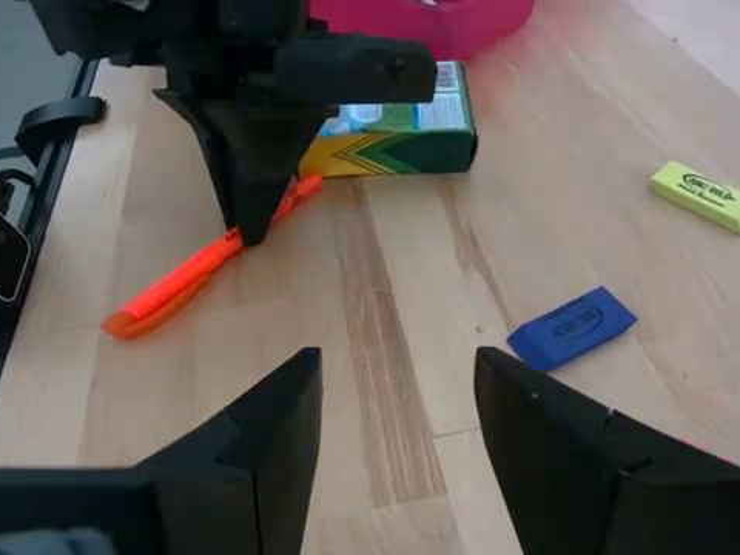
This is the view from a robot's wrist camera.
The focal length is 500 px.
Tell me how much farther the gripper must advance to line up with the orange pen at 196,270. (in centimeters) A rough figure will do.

The orange pen at 196,270 is 13 cm ahead.

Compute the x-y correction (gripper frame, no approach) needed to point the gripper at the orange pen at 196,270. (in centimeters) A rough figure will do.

Move 8 cm left and 3 cm down.

